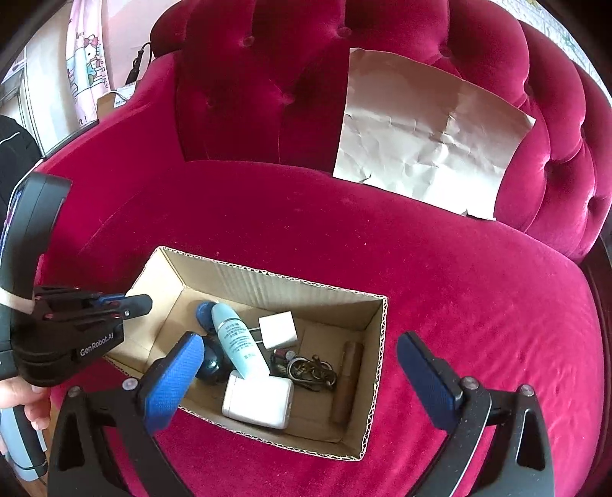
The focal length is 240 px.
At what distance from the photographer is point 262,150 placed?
42.9cm

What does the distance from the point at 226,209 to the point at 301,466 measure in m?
0.34

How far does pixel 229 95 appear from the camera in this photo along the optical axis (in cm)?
36.8

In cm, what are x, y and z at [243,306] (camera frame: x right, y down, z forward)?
(-6.2, 4.0, 23.5)

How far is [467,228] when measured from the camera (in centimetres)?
30.8

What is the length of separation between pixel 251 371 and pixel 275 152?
1.322ft

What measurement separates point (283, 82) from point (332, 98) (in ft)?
0.33

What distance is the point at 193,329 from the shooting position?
21.8 centimetres

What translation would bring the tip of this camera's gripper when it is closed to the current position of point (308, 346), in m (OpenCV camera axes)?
(0.003, 0.037, 0.081)

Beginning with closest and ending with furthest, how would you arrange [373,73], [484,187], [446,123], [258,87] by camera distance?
1. [373,73]
2. [446,123]
3. [484,187]
4. [258,87]

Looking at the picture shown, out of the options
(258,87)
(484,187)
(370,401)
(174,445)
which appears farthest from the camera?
(258,87)

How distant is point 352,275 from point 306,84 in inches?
13.32

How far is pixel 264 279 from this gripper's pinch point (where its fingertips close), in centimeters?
7.0

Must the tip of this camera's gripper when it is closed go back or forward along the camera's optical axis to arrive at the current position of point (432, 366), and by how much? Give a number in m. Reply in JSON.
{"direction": "back", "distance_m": 0.052}

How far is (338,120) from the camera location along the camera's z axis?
13.44 inches

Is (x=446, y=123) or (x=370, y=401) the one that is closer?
(x=370, y=401)

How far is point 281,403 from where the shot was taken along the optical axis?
155 millimetres

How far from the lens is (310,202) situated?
0.34m

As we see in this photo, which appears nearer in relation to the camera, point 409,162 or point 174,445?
point 174,445

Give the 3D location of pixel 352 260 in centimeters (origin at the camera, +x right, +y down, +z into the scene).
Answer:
(5.7, -0.9, 27.4)

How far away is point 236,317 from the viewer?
195 millimetres

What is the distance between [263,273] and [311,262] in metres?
0.10

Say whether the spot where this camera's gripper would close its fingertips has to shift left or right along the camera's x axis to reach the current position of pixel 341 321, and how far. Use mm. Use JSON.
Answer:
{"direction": "right", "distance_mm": 34}

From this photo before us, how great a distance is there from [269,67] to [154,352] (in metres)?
0.48

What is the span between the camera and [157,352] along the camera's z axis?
199 millimetres

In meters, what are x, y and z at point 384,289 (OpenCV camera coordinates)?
(0.089, 0.025, 0.249)
